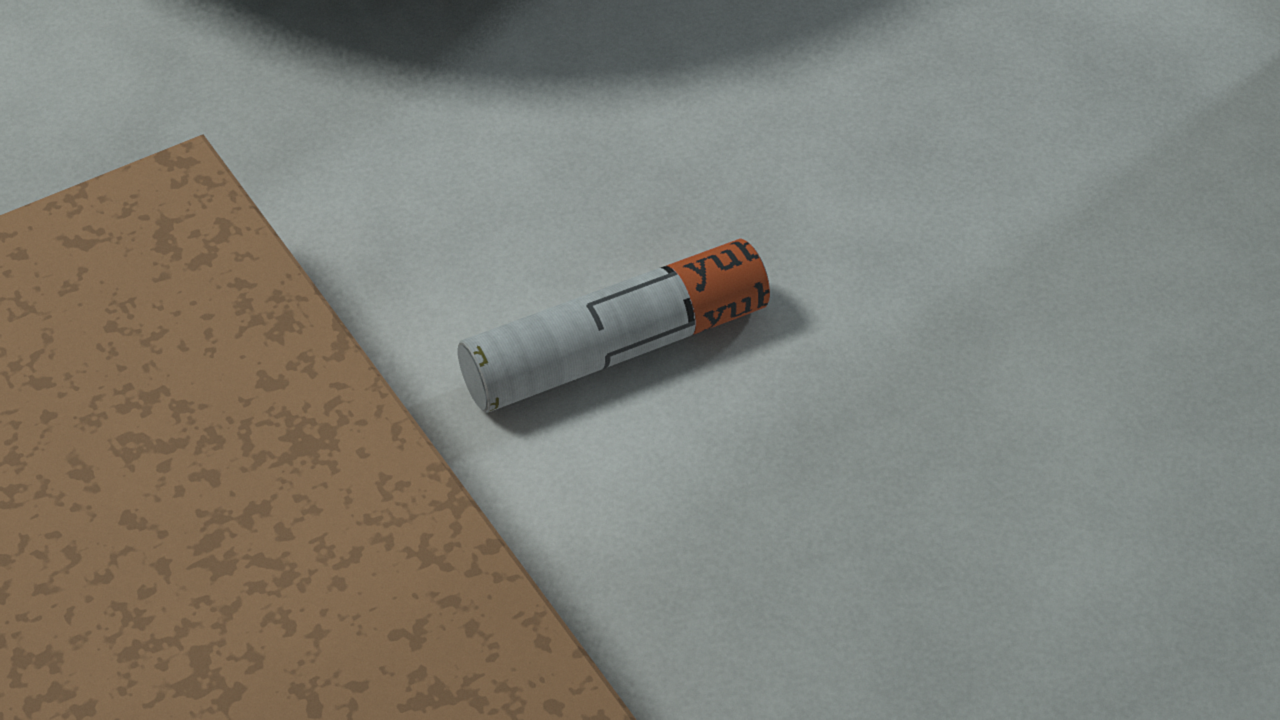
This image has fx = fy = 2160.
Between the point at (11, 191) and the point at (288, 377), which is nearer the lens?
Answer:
The point at (288, 377) is nearer the lens.
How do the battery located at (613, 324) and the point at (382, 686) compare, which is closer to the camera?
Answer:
The point at (382, 686), by the look of it.
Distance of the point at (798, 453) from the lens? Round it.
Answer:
Close to 29cm.
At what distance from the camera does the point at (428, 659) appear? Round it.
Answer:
The depth is 25cm.
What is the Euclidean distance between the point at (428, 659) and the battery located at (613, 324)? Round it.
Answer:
Roughly 7cm.
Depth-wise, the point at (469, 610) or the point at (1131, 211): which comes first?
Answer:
The point at (469, 610) sits closer.
